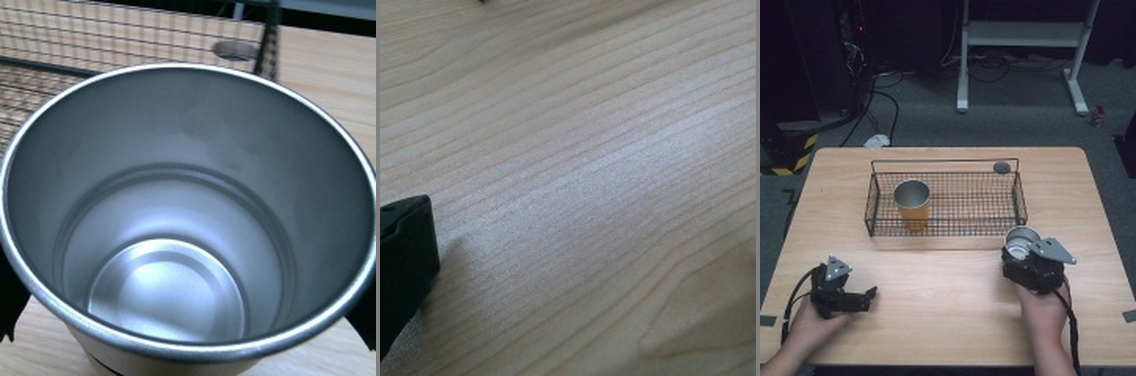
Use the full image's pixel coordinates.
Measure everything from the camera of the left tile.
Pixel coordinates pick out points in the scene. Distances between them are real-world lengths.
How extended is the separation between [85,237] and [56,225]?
0.048 feet

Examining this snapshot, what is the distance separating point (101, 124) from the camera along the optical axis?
0.290ft

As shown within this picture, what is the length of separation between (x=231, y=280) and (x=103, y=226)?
0.148 feet

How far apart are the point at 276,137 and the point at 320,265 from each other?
1.31 inches

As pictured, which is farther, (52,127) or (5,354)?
(5,354)

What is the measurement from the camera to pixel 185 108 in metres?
0.095

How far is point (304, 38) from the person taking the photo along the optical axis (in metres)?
0.398

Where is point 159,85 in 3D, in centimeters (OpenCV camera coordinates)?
(-0.8, -2.7, 9.0)

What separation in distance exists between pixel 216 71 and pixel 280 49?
31.8 centimetres

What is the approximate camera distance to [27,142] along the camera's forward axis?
0.233 ft

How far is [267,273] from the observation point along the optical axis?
10.2cm

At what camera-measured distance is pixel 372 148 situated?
0.266m

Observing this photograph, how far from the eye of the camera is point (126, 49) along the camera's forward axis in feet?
1.143

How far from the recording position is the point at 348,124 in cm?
28.5

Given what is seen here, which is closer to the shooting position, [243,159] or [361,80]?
[243,159]

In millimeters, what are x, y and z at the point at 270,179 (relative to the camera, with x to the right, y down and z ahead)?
(22, -2, 97)

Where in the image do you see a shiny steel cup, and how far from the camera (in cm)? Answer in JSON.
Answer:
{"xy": [189, 227], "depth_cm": 11.9}

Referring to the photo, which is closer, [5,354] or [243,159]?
[243,159]
